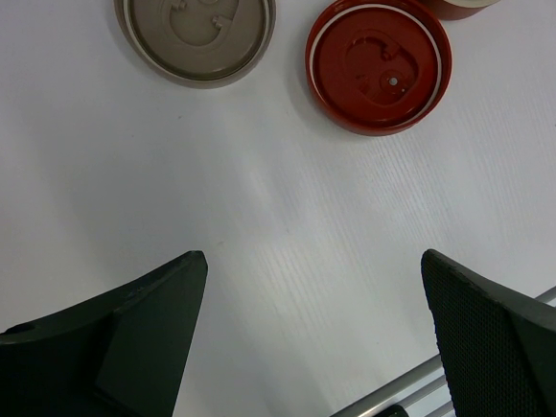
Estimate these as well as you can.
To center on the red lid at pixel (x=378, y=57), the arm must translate right.
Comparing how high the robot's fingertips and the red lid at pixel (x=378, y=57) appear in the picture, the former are lower.
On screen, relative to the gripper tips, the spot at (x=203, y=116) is higher.
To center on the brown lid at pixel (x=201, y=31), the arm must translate left.
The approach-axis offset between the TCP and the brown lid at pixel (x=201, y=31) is 21 centimeters.
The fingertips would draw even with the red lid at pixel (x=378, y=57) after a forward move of 22 centimeters.
